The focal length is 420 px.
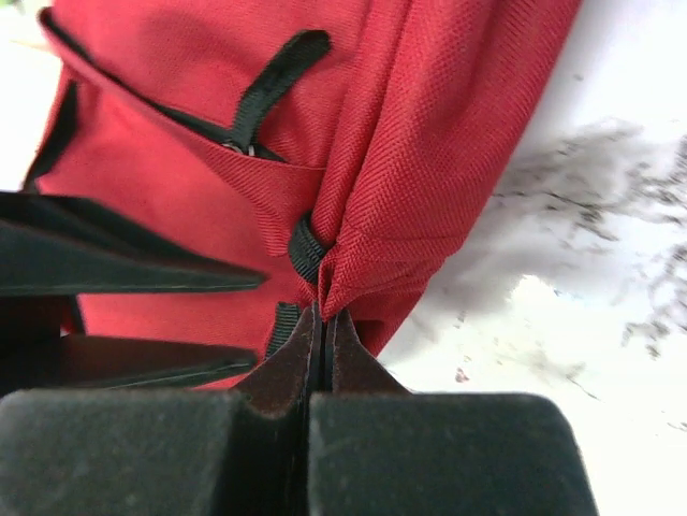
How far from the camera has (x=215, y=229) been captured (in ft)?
0.68

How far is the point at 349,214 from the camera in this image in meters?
0.11

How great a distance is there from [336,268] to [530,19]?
0.08 m

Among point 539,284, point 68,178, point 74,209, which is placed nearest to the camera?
point 74,209

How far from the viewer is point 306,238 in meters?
0.13

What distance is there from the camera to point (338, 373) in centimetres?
8.7

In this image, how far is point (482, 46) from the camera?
9.6cm

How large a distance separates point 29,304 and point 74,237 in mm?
35

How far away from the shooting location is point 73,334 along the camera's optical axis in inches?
6.39

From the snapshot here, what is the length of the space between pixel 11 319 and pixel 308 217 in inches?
4.10

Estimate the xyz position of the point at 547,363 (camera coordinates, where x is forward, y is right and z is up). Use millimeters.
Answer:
(176, 85, -44)

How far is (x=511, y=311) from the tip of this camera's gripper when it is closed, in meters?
0.08

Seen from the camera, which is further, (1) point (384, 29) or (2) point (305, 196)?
(2) point (305, 196)

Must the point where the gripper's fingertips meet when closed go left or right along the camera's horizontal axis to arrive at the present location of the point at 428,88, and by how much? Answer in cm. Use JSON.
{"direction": "right", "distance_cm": 2.5}

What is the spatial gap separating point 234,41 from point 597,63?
0.13 m

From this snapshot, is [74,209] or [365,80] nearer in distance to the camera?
[365,80]

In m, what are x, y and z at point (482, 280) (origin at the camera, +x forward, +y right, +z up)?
(0.188, 0.061, -0.009)

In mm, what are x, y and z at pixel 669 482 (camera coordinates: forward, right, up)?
(156, 120, -83)

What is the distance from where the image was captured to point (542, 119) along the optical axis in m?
0.16

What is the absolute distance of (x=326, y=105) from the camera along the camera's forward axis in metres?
0.13

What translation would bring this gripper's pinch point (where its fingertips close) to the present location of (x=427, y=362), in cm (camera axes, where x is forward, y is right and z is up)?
(6.9, 4.8, -3.3)

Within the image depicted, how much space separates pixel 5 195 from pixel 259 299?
103mm

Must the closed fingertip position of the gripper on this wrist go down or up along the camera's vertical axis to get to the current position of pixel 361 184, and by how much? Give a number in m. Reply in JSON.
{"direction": "up", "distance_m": 0.039}

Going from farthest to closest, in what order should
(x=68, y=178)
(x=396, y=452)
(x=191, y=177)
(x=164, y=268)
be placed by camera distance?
(x=68, y=178) → (x=191, y=177) → (x=164, y=268) → (x=396, y=452)

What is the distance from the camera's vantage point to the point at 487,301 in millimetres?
188

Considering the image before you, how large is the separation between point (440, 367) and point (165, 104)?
176 millimetres

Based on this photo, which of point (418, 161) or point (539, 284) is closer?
point (418, 161)
